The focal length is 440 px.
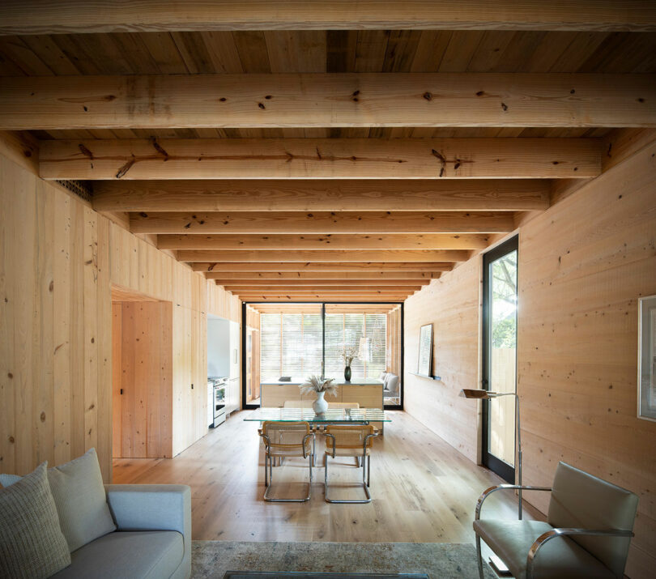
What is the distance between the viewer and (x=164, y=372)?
573cm

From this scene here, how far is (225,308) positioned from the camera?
8625 millimetres

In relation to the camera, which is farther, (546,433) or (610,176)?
(546,433)

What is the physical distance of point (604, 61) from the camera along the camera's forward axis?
7.33ft

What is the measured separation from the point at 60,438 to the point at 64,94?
2382 millimetres

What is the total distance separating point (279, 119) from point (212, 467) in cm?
438

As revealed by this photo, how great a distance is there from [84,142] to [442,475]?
473 centimetres

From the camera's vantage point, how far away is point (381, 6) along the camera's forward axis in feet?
5.33

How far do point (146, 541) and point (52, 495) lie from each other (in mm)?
538

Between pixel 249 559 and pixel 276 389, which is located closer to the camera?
pixel 249 559

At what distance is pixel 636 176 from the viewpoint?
2.71 metres

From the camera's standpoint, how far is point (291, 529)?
3.52 m

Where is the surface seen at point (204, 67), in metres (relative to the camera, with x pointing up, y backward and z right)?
(1.13, -2.27, -0.63)

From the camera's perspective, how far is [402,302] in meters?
10.4

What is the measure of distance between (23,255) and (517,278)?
417 cm

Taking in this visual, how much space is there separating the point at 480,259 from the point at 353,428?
2.64 m

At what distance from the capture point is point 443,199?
371 centimetres

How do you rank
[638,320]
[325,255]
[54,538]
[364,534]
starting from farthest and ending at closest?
[325,255] > [364,534] > [638,320] > [54,538]

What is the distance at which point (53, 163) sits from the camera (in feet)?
10.1

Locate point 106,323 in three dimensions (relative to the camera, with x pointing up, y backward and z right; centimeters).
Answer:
(-31, -407, -203)

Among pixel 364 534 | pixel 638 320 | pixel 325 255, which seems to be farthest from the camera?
pixel 325 255

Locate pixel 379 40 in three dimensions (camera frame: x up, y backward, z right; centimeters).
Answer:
(115, -204, 24)
